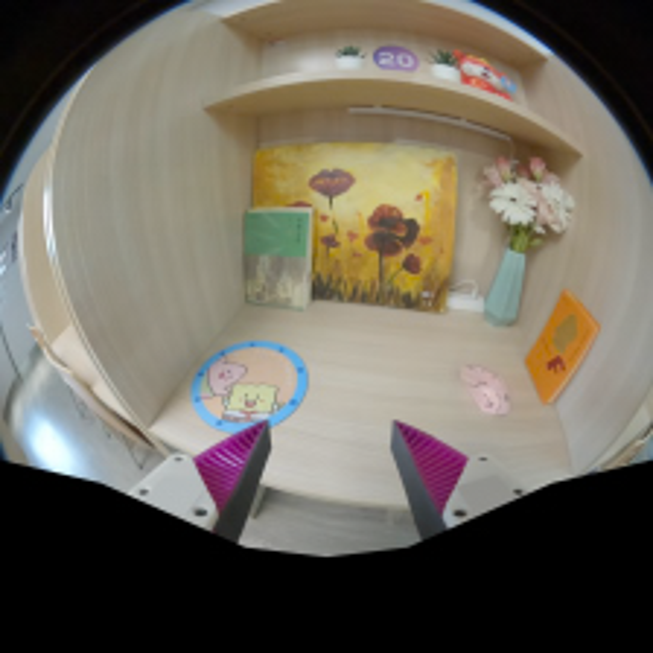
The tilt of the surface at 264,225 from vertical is 13°.
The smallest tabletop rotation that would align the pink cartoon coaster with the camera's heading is 21°.
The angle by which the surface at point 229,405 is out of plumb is 90°.
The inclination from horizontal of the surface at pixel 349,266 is 78°.
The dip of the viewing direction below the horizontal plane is 36°.
